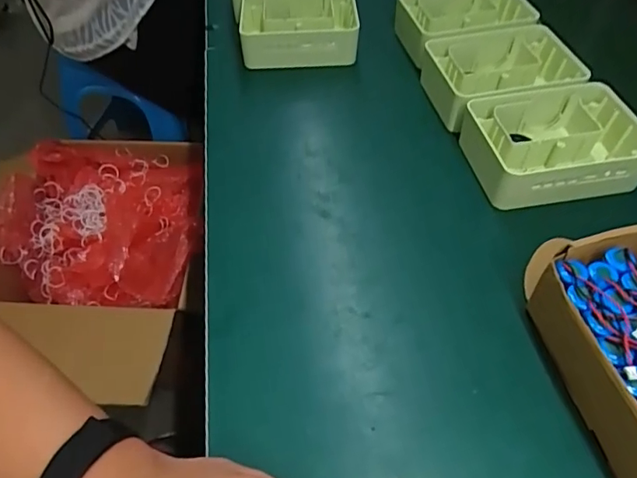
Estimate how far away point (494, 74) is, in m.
0.523
